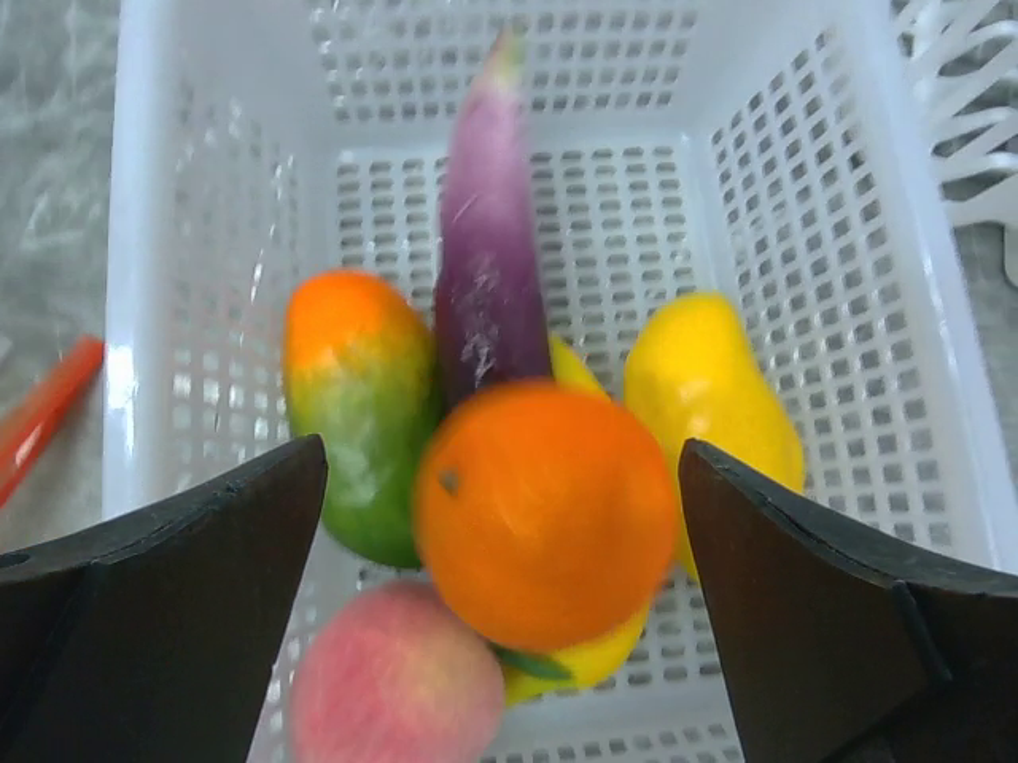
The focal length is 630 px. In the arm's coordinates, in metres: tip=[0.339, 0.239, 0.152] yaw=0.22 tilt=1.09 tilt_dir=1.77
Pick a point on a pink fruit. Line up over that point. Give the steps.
Pink fruit: at (398, 684)
Where the gripper would land: (499, 465)
Gap right in the image ~ -0.031 m
Gap up in the image ~ -0.067 m
Image right, in the arm's axes = (cos(yaw), sin(yaw)) = (cos(0.22), sin(0.22)) = (0.976, 0.218)
Image up, in the arm's axes = (-sin(yaw), cos(yaw)) = (-0.218, 0.976)
Move = gap right * image right + gap up * image up = -0.031 * (0.976, 0.218) + (-0.067) * (-0.218, 0.976) = (-0.016, -0.072) m
Goal = tip + move = (0.339, 0.239) + (-0.016, -0.072) = (0.323, 0.167) m
Length of the move = sqrt((-0.016)**2 + (-0.072)**2) = 0.074 m
Already lined up (within 0.02 m)? 0.074 >= 0.02, so no
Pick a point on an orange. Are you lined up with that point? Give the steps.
Orange: at (546, 512)
Where the gripper would land: (499, 465)
Gap right in the image ~ 0.013 m
Gap up in the image ~ -0.013 m
Image right, in the arm's axes = (cos(yaw), sin(yaw)) = (cos(0.22), sin(0.22)) = (0.976, 0.218)
Image up, in the arm's axes = (-sin(yaw), cos(yaw)) = (-0.218, 0.976)
Move = gap right * image right + gap up * image up = 0.013 * (0.976, 0.218) + (-0.013) * (-0.218, 0.976) = (0.016, -0.010) m
Goal = tip + move = (0.339, 0.239) + (0.016, -0.010) = (0.355, 0.229) m
Length of the move = sqrt(0.016**2 + (-0.010)**2) = 0.019 m
Lined up (within 0.02 m)? 0.019 < 0.02, so yes
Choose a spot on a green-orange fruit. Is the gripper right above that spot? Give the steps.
Green-orange fruit: at (358, 348)
Where the gripper would land: (499, 465)
Gap right in the image ~ -0.051 m
Gap up in the image ~ 0.044 m
Image right, in the arm's axes = (cos(yaw), sin(yaw)) = (cos(0.22), sin(0.22)) = (0.976, 0.218)
Image up, in the arm's axes = (-sin(yaw), cos(yaw)) = (-0.218, 0.976)
Move = gap right * image right + gap up * image up = -0.051 * (0.976, 0.218) + 0.044 * (-0.218, 0.976) = (-0.059, 0.032) m
Goal = tip + move = (0.339, 0.239) + (-0.059, 0.032) = (0.280, 0.271) m
Length of the move = sqrt((-0.059)**2 + 0.032**2) = 0.067 m
Lined up (within 0.02 m)? 0.067 >= 0.02, so no
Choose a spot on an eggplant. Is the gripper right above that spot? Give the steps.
Eggplant: at (489, 309)
Where the gripper would land: (499, 465)
Gap right in the image ~ -0.005 m
Gap up in the image ~ 0.057 m
Image right, in the arm's axes = (cos(yaw), sin(yaw)) = (cos(0.22), sin(0.22)) = (0.976, 0.218)
Image up, in the arm's axes = (-sin(yaw), cos(yaw)) = (-0.218, 0.976)
Move = gap right * image right + gap up * image up = -0.005 * (0.976, 0.218) + 0.057 * (-0.218, 0.976) = (-0.017, 0.055) m
Goal = tip + move = (0.339, 0.239) + (-0.017, 0.055) = (0.322, 0.294) m
Length of the move = sqrt((-0.017)**2 + 0.055**2) = 0.058 m
Lined up (within 0.02 m)? 0.058 >= 0.02, so no
